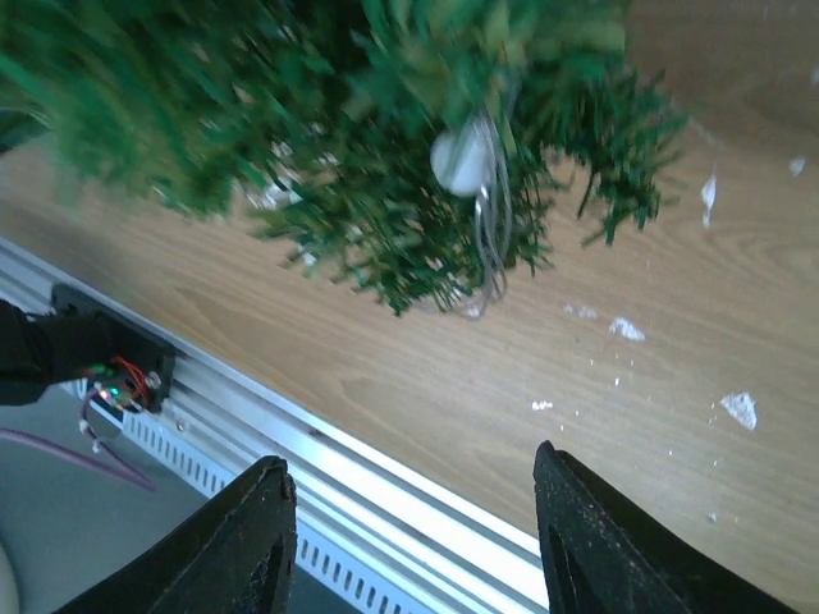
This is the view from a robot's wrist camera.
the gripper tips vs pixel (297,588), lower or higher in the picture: Higher
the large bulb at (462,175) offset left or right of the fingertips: Right 1cm
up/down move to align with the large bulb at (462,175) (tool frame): Up 5cm
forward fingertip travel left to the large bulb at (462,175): 4cm
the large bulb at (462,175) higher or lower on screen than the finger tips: Higher
